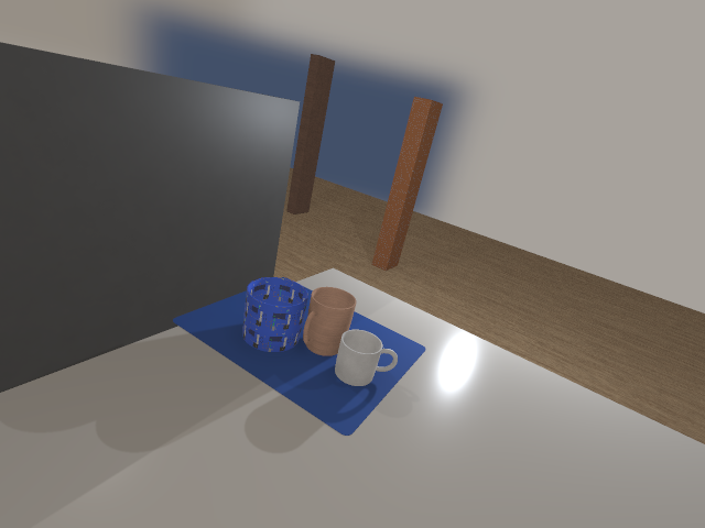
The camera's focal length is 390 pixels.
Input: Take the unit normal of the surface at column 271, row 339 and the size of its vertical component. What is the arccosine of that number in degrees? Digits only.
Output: 88
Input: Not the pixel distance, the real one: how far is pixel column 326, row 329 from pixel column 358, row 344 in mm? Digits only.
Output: 80
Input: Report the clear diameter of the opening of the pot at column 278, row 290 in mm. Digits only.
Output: 127
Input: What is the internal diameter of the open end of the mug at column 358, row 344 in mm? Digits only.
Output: 80
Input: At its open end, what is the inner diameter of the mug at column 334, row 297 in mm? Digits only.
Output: 93
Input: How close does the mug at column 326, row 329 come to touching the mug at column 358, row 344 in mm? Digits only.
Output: 16
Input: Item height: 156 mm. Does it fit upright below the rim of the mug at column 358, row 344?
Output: No.
